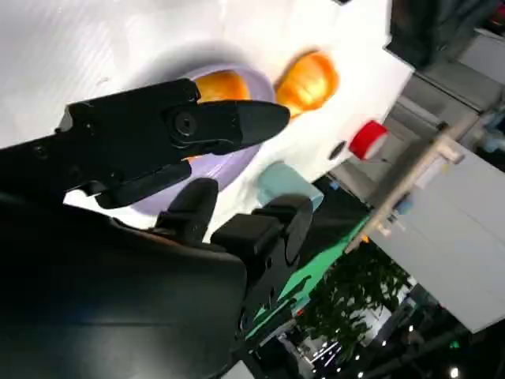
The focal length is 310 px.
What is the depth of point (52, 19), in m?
0.183
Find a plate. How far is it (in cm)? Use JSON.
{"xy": [217, 169], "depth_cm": 41.7}
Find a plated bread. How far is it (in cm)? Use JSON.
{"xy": [218, 84], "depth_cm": 28.5}
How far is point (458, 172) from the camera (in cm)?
195.0
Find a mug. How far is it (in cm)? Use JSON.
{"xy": [284, 185], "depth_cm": 51.6}
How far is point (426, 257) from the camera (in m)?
2.250
